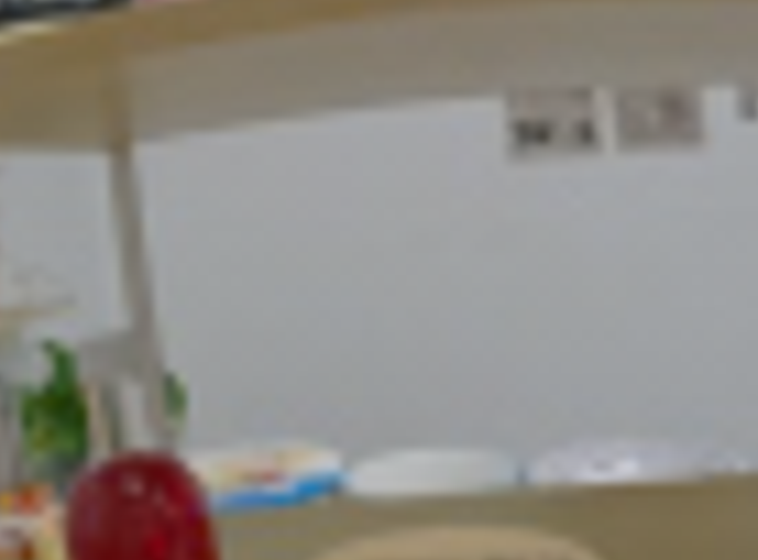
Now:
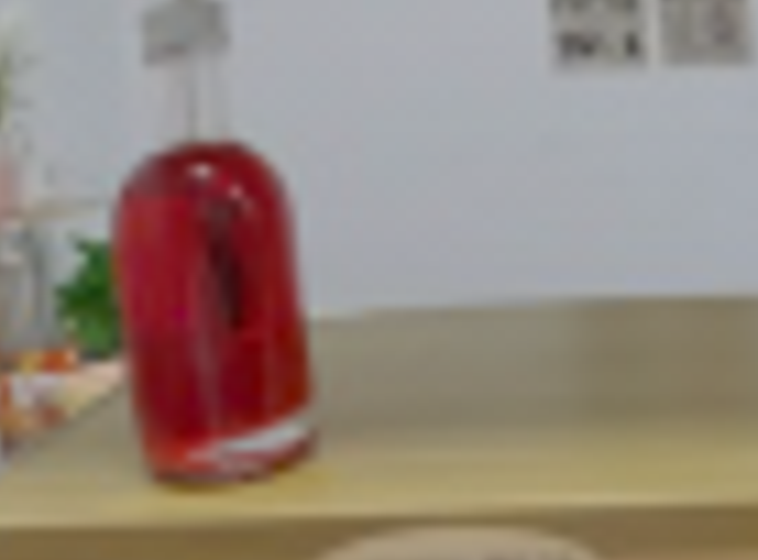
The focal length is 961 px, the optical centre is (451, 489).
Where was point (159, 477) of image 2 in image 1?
out of view
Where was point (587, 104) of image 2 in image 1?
[541, 193]
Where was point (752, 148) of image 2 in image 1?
[705, 231]
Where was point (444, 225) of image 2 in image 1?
[406, 316]
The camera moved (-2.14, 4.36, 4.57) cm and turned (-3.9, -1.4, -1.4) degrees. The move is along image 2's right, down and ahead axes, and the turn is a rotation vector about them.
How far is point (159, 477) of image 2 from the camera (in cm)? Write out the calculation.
Same point in image 1: out of view, so can't triangulate
Depth by eye ≈ 19.5 cm
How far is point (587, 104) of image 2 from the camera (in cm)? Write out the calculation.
Same point in image 1: (541, 193)
Lens distortion: too large to triangulate
Depth by eye ≈ 183.1 cm
